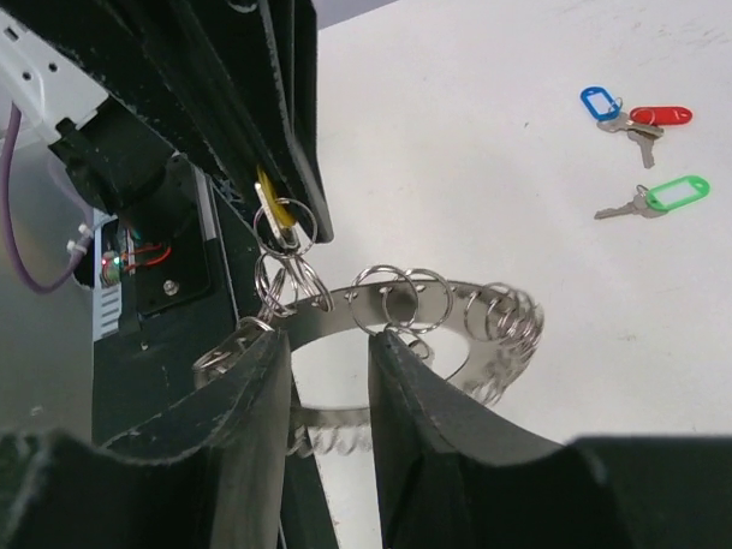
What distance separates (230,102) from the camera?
132 mm

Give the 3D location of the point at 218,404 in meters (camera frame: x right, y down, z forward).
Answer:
(-0.026, 0.023, 0.088)

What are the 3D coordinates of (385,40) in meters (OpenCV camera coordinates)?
(0.022, -0.279, 0.620)

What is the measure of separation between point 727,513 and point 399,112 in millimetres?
538

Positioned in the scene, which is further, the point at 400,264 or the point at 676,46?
the point at 676,46

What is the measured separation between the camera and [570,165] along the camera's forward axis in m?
0.46

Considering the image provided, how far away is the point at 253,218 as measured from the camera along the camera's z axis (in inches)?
6.19

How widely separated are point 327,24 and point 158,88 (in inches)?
25.72

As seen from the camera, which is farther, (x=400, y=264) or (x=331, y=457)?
(x=400, y=264)

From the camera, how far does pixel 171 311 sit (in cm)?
44.0

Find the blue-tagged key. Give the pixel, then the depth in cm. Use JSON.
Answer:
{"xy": [599, 102], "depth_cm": 49.0}

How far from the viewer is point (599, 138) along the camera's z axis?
18.40 inches

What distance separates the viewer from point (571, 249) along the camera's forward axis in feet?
1.34

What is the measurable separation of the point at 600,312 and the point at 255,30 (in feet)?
1.07

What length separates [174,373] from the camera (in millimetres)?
405

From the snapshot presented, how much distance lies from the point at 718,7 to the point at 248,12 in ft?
1.98

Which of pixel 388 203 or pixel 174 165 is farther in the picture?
pixel 174 165

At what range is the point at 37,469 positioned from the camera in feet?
0.10
